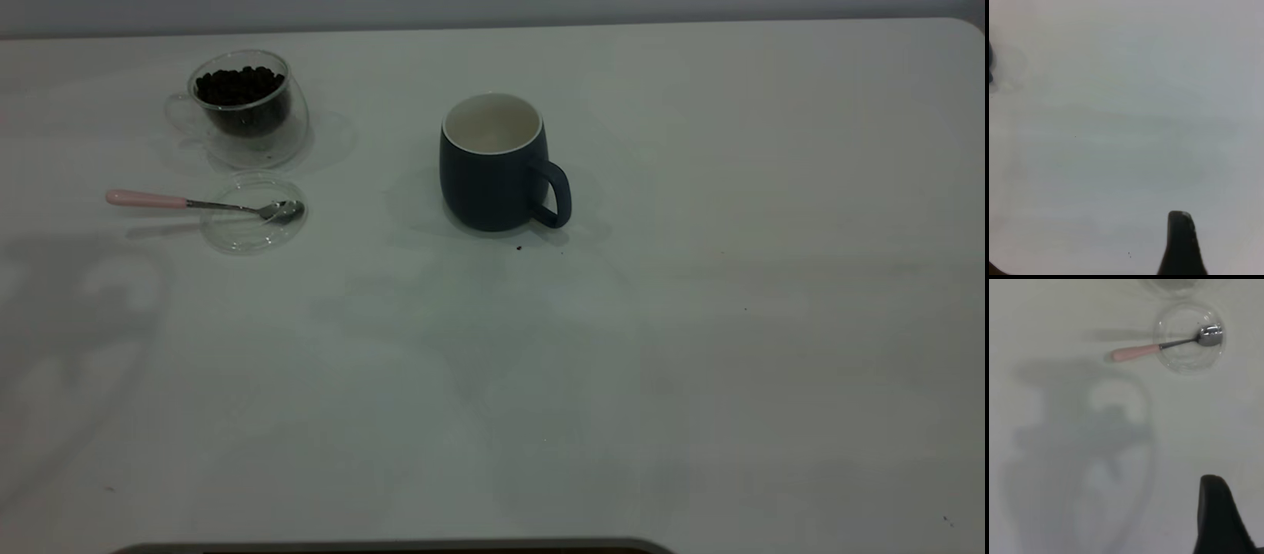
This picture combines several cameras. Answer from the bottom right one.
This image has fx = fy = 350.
the surface at [1062, 410] z-depth (cm) = 42.5
the spoon seen at [1139, 352] z-depth (cm) = 39.9
the lid seen at [1189, 358] z-depth (cm) = 43.9
the surface at [1007, 428] z-depth (cm) = 41.8
